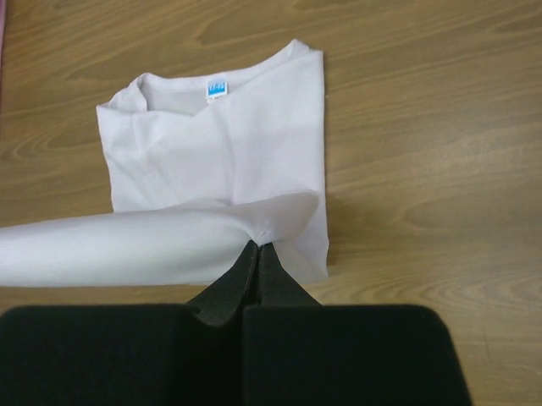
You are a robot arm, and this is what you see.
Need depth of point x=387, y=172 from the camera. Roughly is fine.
0.29 m

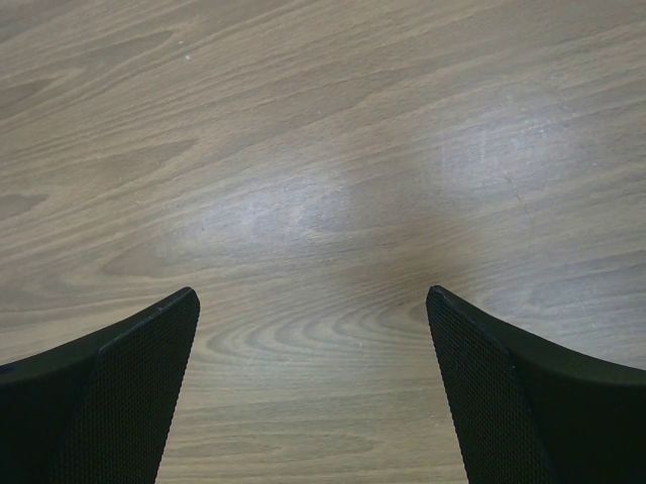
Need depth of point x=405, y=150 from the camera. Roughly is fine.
0.22 m

